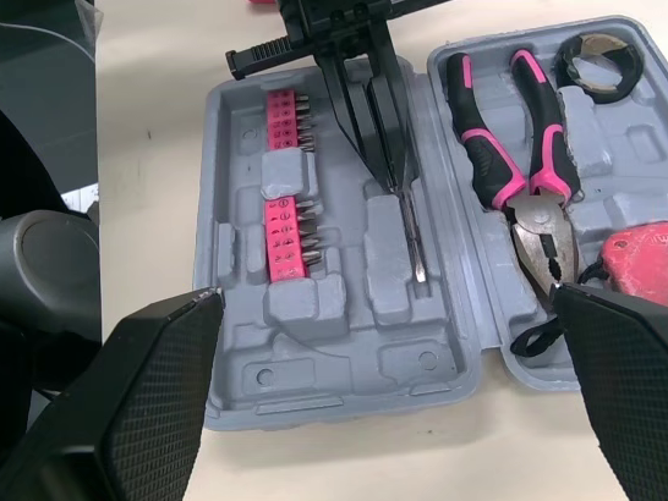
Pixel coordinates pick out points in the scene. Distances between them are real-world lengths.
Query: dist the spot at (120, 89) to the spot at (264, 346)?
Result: 8.9 inches
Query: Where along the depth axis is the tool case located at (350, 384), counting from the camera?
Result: 8.0 inches
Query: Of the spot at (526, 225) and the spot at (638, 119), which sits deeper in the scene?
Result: the spot at (638, 119)
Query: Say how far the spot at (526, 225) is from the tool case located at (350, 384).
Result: 4.0 inches
